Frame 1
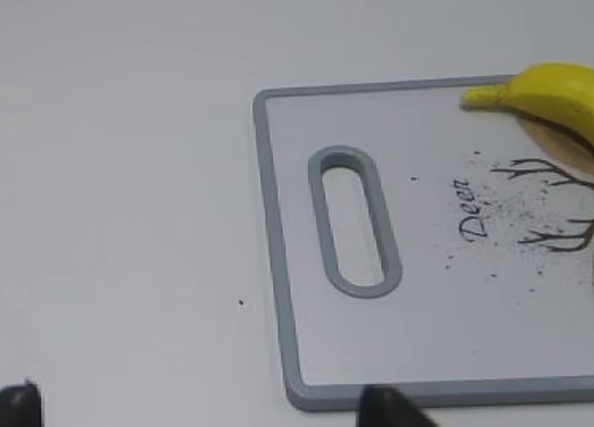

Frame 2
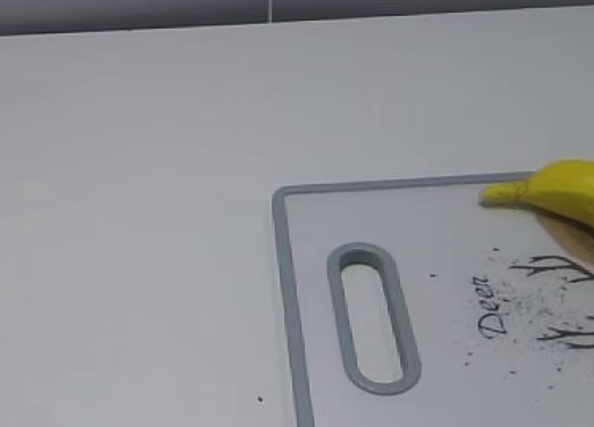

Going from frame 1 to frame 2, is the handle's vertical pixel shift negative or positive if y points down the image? positive
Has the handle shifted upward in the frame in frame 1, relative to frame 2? yes
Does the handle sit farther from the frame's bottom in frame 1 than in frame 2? yes
